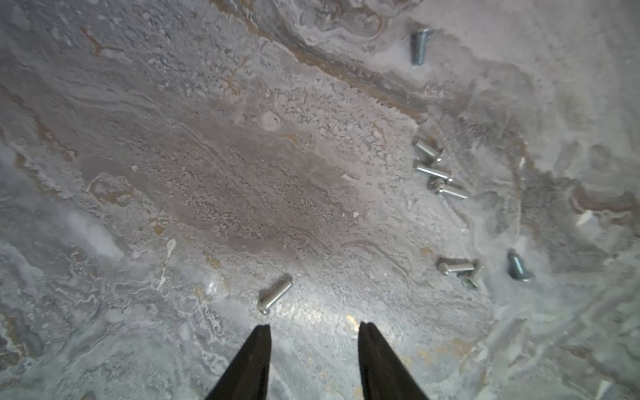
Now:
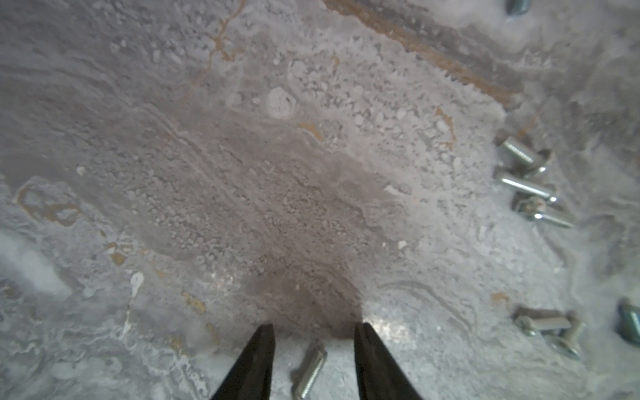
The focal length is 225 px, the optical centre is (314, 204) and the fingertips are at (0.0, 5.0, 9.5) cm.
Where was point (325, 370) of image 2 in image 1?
[306, 308]
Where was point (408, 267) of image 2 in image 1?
[361, 230]
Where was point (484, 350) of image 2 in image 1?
[419, 290]
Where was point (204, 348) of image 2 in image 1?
[219, 294]
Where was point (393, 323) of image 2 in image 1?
[353, 271]
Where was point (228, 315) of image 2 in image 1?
[236, 268]
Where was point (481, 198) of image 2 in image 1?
[407, 181]
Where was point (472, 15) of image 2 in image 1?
[391, 65]
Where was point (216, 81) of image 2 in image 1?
[228, 107]
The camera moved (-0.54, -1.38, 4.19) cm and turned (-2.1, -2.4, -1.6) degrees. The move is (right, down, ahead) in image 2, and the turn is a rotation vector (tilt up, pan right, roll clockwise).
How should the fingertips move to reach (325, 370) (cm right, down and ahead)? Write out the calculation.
Same point in image 1: (306, 308)
Lens distortion: small
Without the rotation = (306, 308) rotated by (2.1, 2.4, 1.6) degrees = (313, 298)
Parallax in y = 298 − 370 = -72 px
Pixels from centre = 298 − 204 = 94 px
Depth = (focal length × move down − pixels from centre × move ahead) / parallax = (225 × (-1.38) − 94 × 4.19) / (-72) = (-310.5 − 393.86) / (-72) = -704.36 / (-72) = 9.8 cm
Right of the camera ≈ 0.5 cm
Down from the camera ≈ 6.8 cm
Offset = (right, down, depth) − fingertips = (0.5, 6.8, 9.8) − (0.0, 5.0, 9.5) = (0.5, 1.8, 0.3) cm
Would the fingertips close on that exact spot? maybe
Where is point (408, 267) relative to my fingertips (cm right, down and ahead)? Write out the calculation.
Same point in image 1: (361, 230)
Lens distortion: small
Without the rotation = (361, 230) rotated by (2.1, 2.4, 1.6) degrees = (370, 223)
Parallax in y = 223 − 267 = -44 px
Pixels from centre = 223 − 204 = 19 px
Depth = (focal length × move down − pixels from centre × move ahead) / parallax = (225 × (-1.38) − 19 × 4.19) / (-44) = (-310.5 − 79.61) / (-44) = -390.11 / (-44) = 8.9 cm
Right of the camera ≈ 3.7 cm
Down from the camera ≈ 2.3 cm
Offset = (right, down, depth) − fingertips = (3.7, 2.3, 8.9) − (0.0, 5.0, 9.5) = (3.7, -2.7, -0.6) cm
Would the fingertips close on that exact spot? no
